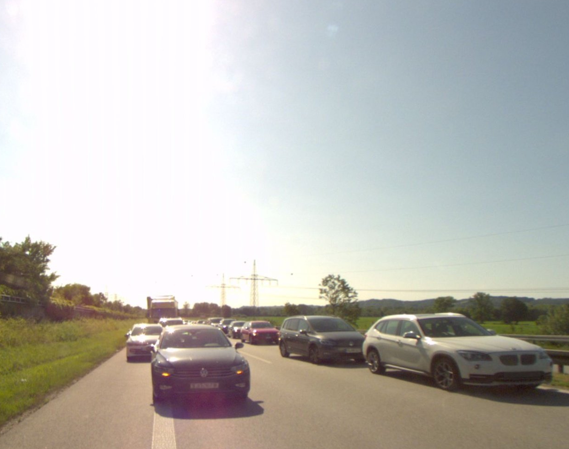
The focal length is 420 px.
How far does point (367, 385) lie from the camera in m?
10.4

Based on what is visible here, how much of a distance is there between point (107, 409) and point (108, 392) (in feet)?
6.47

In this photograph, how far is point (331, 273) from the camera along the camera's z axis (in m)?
69.8

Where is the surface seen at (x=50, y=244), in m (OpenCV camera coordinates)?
(-15.76, 0.88, 26.27)

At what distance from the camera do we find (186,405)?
6446 mm

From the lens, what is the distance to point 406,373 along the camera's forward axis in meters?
10.2

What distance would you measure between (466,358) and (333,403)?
2.58 m

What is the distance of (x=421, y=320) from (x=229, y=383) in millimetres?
5818

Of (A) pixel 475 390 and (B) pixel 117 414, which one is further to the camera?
(A) pixel 475 390

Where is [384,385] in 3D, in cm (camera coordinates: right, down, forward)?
(232, 383, 1051)

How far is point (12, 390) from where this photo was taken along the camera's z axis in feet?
25.9

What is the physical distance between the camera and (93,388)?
29.7 feet

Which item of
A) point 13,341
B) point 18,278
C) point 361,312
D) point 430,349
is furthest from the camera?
point 361,312

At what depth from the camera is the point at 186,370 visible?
6811 mm

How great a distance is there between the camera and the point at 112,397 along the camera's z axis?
812cm

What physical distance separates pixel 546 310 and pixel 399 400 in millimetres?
26269

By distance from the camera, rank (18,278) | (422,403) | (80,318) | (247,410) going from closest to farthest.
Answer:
(247,410) → (422,403) → (18,278) → (80,318)

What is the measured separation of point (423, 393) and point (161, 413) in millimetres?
5673

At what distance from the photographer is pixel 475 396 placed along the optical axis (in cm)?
916

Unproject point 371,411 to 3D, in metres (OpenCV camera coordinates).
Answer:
(1.50, 3.22, 7.49)

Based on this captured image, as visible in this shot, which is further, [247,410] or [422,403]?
[422,403]

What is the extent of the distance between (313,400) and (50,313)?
77.5 feet
